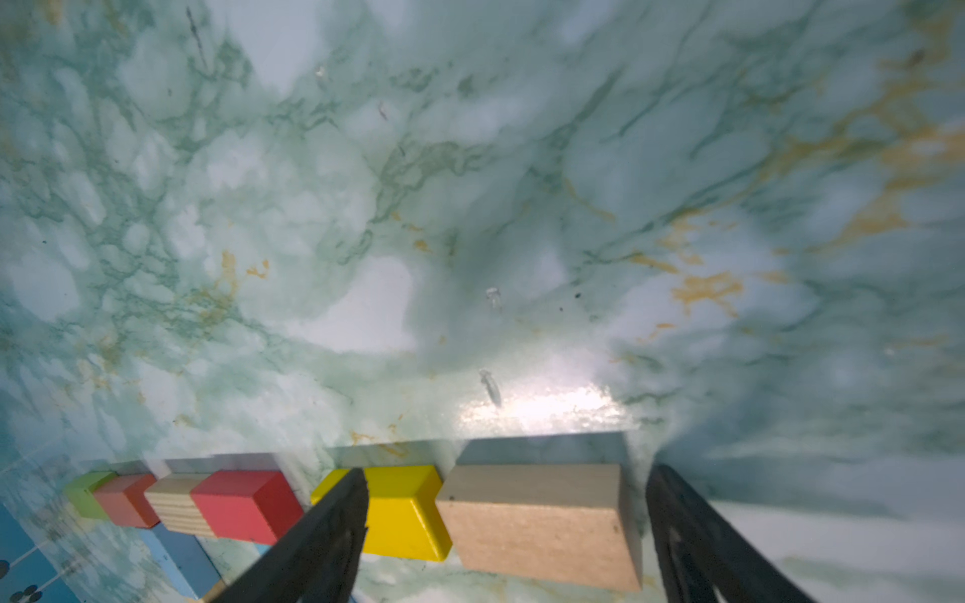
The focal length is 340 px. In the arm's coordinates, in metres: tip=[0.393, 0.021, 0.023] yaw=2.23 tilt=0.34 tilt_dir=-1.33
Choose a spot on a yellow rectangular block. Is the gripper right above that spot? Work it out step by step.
Yellow rectangular block: at (402, 516)
Where the gripper would land: (517, 447)
Gap right in the image ~ -0.038 m
Gap up in the image ~ -0.028 m
Image right, in the arm's axes = (cos(yaw), sin(yaw)) = (cos(2.23), sin(2.23)) = (-0.612, 0.790)
Image up, in the arm's axes = (-sin(yaw), cos(yaw)) = (-0.790, -0.612)
Move = gap right * image right + gap up * image up = -0.038 * (-0.612, 0.790) + (-0.028) * (-0.790, -0.612) = (0.045, -0.013) m
New position = tip + move = (0.393, 0.021) + (0.045, -0.013) = (0.438, 0.008) m
Length of the move = sqrt(0.045**2 + (-0.013)**2) = 0.047 m
Lined up (within 0.02 m)? 0.047 >= 0.02, so no
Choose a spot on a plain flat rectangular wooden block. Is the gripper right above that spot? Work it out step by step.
Plain flat rectangular wooden block: at (537, 522)
Where the gripper would land: (517, 447)
Gap right in the image ~ 0.009 m
Gap up in the image ~ -0.010 m
Image right, in the arm's axes = (cos(yaw), sin(yaw)) = (cos(2.23), sin(2.23)) = (-0.612, 0.790)
Image up, in the arm's axes = (-sin(yaw), cos(yaw)) = (-0.790, -0.612)
Move = gap right * image right + gap up * image up = 0.009 * (-0.612, 0.790) + (-0.010) * (-0.790, -0.612) = (0.002, 0.013) m
New position = tip + move = (0.393, 0.021) + (0.002, 0.013) = (0.395, 0.034) m
Length of the move = sqrt(0.002**2 + 0.013**2) = 0.013 m
Lined up (within 0.02 m)? 0.013 < 0.02, so yes
